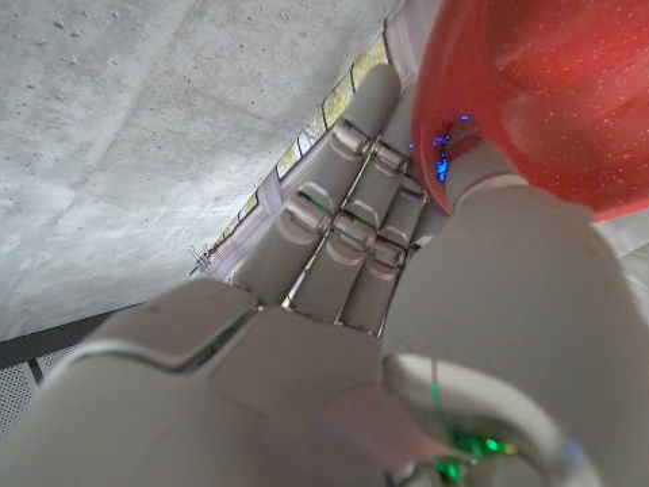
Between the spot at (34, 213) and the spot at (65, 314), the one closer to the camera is the spot at (34, 213).
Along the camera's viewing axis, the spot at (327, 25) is 589 millimetres out.
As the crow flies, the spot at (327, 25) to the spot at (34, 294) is 977 millimetres.
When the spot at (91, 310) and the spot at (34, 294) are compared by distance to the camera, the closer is the spot at (34, 294).
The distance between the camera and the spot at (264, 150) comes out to 857 millimetres.
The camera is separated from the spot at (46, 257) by 814 millimetres.
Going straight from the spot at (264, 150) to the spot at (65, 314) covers 868 millimetres.
